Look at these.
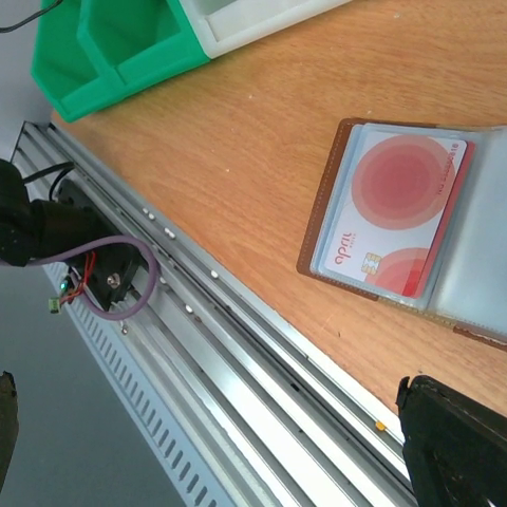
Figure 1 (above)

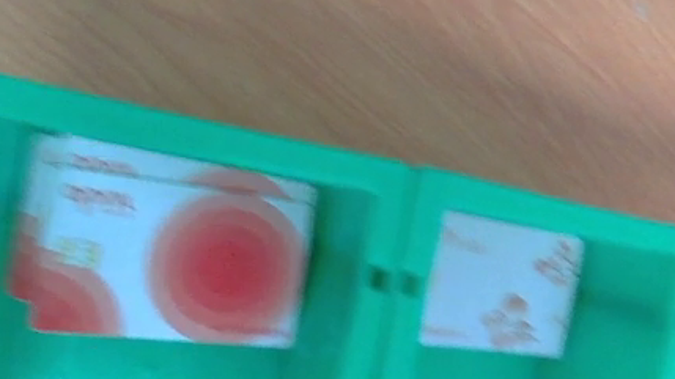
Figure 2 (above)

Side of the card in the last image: left.
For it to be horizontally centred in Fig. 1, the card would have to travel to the left.
